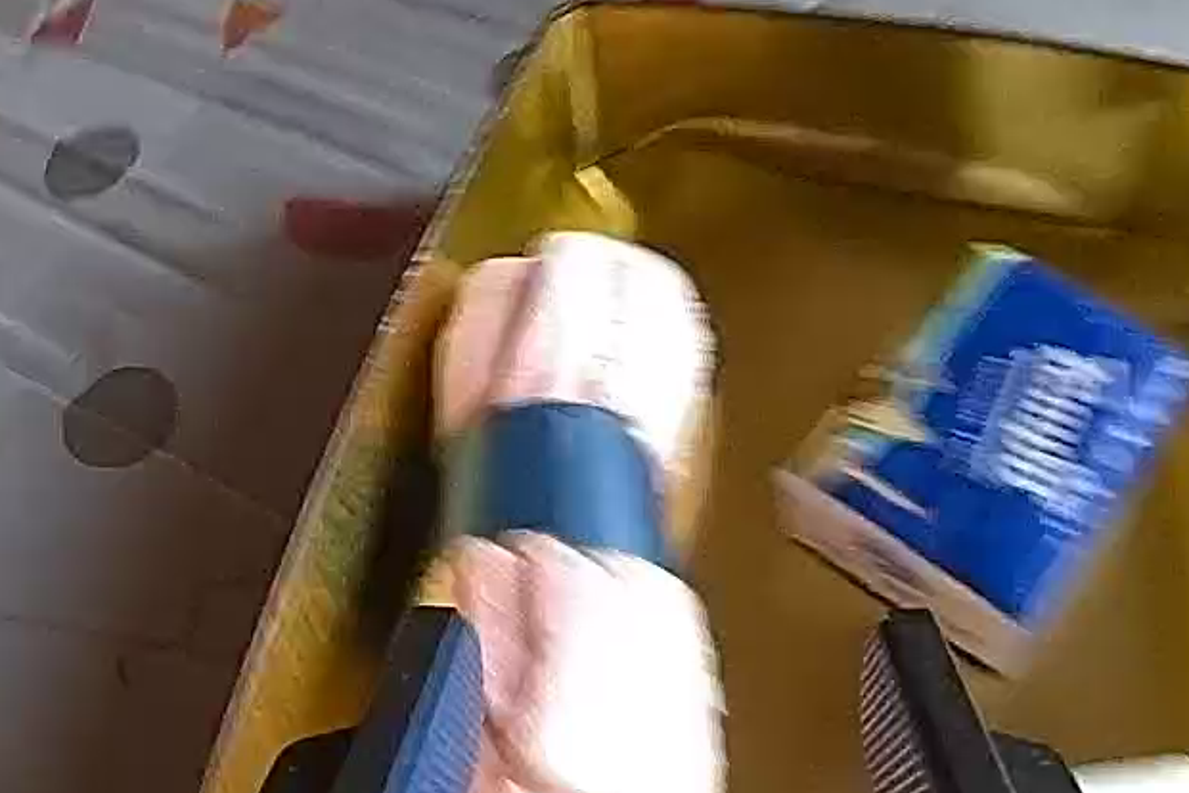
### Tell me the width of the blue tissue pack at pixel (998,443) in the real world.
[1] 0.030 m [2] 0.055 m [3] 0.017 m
[2]

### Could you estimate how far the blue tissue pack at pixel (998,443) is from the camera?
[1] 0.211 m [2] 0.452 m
[1]

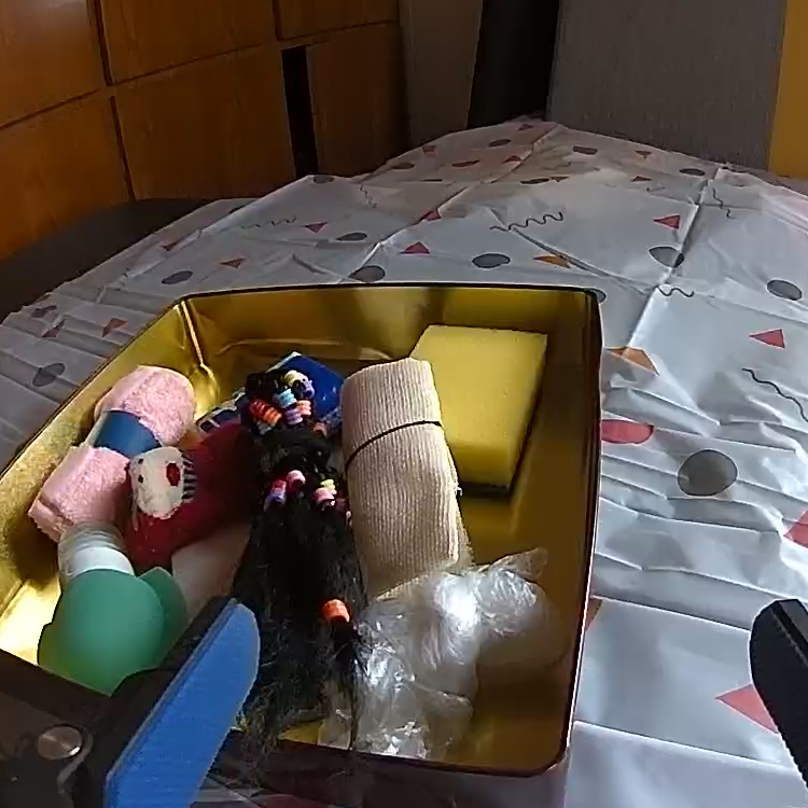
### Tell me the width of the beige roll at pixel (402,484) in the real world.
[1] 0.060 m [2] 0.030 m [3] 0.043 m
[3]

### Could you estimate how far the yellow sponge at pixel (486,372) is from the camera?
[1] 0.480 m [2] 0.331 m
[2]

